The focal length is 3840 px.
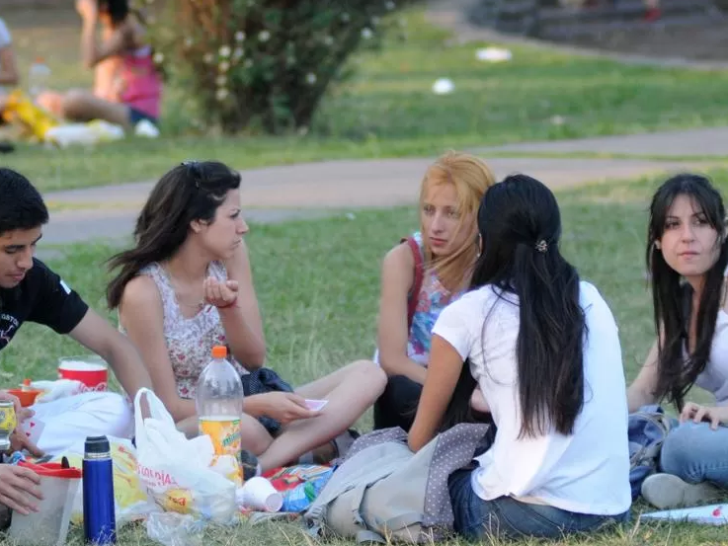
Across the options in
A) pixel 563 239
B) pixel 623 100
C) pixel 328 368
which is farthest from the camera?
pixel 623 100

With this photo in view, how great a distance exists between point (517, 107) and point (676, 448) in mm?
20708

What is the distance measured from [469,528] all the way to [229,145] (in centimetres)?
1625

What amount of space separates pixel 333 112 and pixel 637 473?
1917 centimetres

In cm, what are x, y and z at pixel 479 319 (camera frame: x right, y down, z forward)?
(31, 12, 1017)

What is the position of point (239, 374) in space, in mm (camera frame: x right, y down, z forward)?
(-404, 331, 12472)

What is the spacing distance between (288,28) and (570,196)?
5.91 metres

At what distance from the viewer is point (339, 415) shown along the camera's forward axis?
12.1 m

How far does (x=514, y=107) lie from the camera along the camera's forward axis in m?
31.9

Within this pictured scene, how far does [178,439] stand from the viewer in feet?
36.0

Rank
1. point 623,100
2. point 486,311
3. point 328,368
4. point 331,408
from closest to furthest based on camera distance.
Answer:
point 486,311
point 331,408
point 328,368
point 623,100

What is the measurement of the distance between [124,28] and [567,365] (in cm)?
1763

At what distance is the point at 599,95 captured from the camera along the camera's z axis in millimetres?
33720

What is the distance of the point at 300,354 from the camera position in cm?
1499

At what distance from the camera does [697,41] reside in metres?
45.1

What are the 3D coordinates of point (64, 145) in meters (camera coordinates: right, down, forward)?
(-2.05, -0.87, 26.23)

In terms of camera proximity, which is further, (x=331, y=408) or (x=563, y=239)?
(x=563, y=239)

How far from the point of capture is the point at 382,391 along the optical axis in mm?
12321

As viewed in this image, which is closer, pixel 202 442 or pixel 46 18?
pixel 202 442

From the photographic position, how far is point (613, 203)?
21.0 meters

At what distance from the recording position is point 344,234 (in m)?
19.3

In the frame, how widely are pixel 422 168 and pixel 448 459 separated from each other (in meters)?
13.5

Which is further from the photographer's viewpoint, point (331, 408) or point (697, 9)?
point (697, 9)
